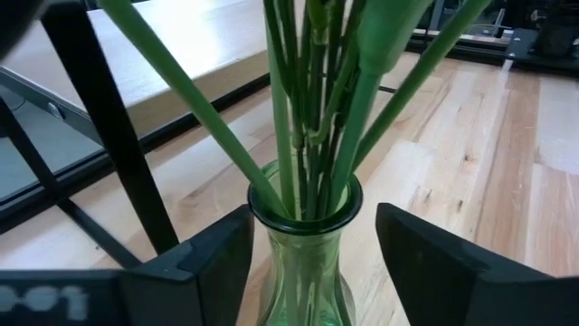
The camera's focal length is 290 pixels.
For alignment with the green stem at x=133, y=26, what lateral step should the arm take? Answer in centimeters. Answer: 3.7 cm to the left.
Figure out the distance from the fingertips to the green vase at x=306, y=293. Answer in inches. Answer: About 1.1 in straight-line.
